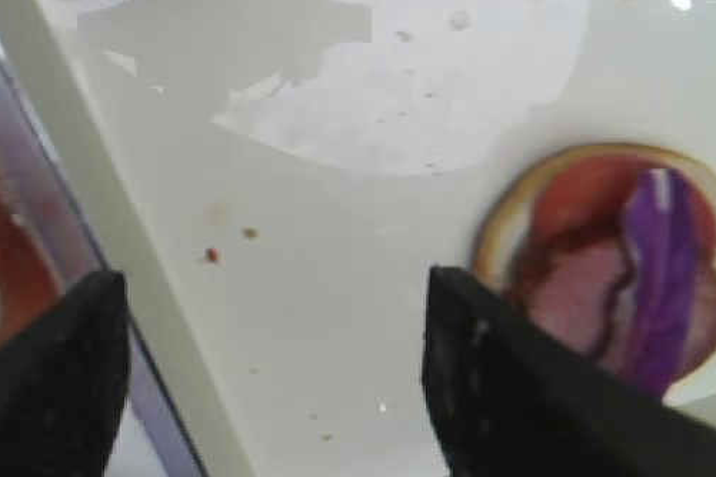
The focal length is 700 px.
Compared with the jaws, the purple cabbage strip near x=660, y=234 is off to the right.
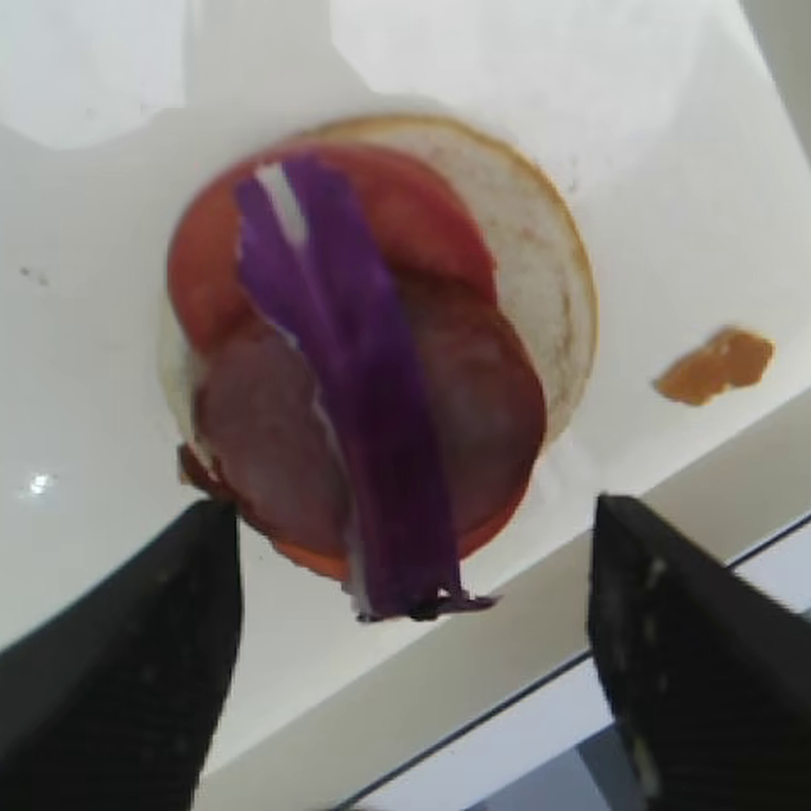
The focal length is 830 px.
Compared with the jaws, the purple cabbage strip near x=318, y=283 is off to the left.
